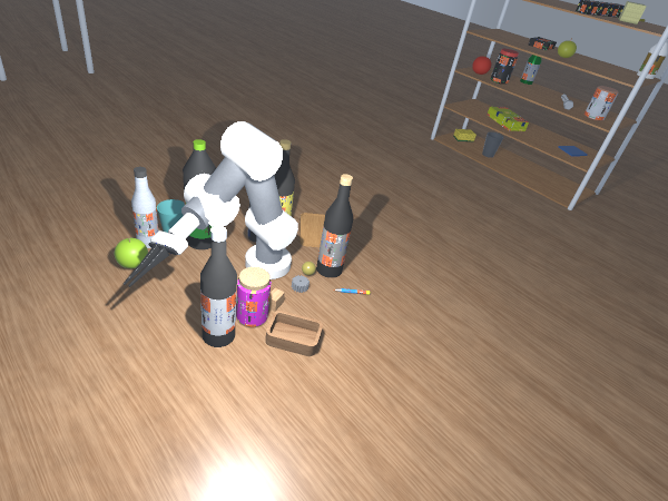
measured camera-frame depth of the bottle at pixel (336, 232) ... 120.0 centimeters
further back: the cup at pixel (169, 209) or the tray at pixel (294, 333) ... the cup
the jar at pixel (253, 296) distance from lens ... 103.7 centimeters
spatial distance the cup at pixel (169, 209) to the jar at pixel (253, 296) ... 48.0 centimeters
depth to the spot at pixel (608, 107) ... 172.0 centimeters
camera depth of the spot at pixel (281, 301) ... 116.6 centimeters
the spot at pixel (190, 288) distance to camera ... 117.3 centimeters
